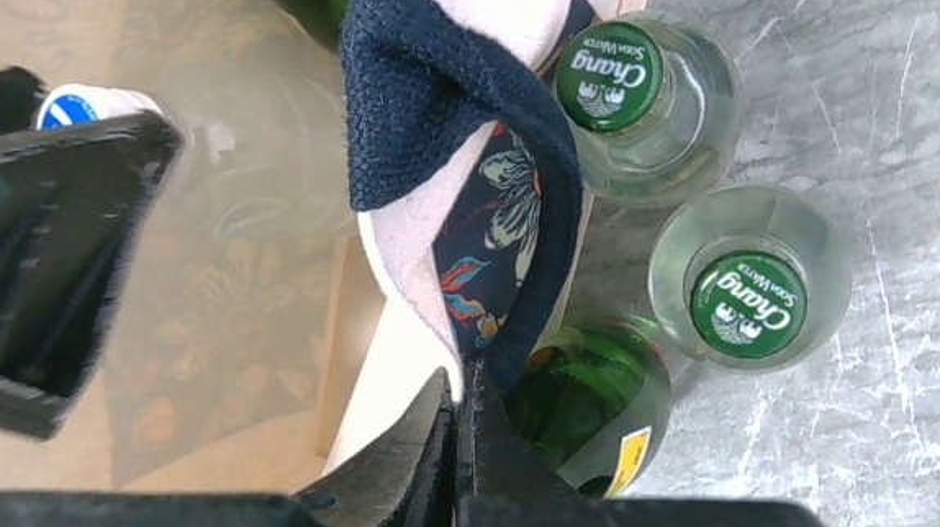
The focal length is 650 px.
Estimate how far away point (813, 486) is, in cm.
31.4
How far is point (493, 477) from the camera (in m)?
0.08
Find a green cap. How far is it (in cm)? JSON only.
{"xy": [611, 69], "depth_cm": 16.0}
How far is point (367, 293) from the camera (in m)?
0.38
